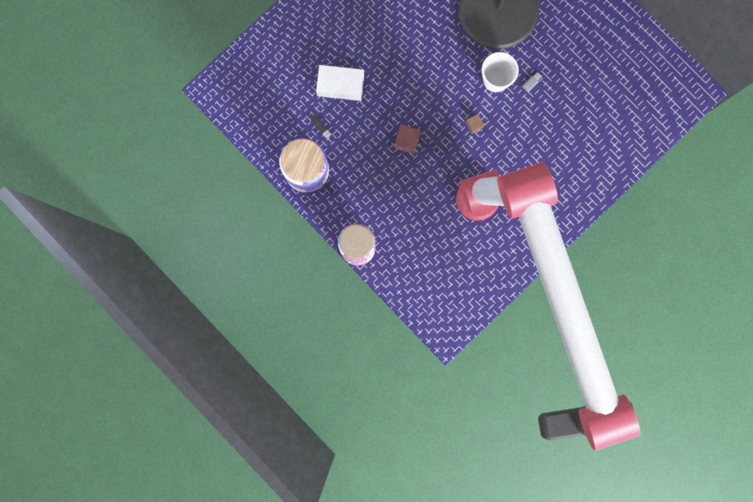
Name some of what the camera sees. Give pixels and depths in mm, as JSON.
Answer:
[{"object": "USB stick", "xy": [531, 82], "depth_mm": 2182}, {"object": "block", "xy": [407, 139], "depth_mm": 2142}]

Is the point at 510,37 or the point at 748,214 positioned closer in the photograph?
the point at 510,37

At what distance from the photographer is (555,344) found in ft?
9.399

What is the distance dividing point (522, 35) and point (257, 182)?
3.151 ft

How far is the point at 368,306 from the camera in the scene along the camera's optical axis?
2873mm

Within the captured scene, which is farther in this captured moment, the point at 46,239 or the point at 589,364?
the point at 46,239

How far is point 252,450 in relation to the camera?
1.876 m

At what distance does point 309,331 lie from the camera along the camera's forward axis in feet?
9.408

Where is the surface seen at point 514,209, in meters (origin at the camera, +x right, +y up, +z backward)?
(0.195, 0.059, -1.574)

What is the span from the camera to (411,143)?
2.141 meters

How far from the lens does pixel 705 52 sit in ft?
6.992

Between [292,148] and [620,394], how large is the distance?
1.251 meters

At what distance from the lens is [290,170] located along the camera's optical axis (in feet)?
6.698

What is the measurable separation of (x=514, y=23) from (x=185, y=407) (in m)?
1.317

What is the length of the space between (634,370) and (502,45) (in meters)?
1.064

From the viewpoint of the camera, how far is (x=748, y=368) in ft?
9.383

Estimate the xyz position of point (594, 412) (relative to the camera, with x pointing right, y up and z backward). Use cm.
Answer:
(31.4, -23.3, -160.8)

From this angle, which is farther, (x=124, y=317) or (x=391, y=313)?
(x=391, y=313)
